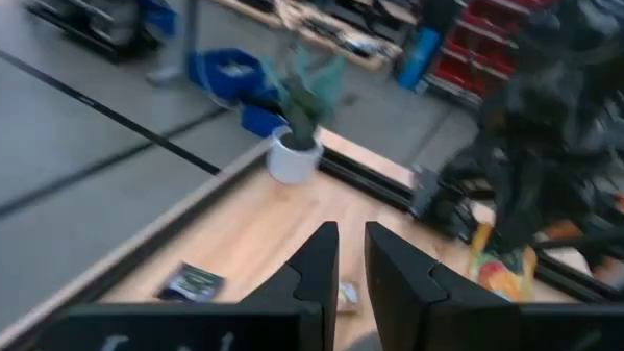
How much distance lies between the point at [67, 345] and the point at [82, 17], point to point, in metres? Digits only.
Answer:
3.49
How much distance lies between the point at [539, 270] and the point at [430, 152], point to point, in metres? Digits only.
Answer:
2.48
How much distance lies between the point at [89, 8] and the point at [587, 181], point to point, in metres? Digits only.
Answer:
3.17
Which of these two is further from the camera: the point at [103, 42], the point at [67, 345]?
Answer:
point at [103, 42]
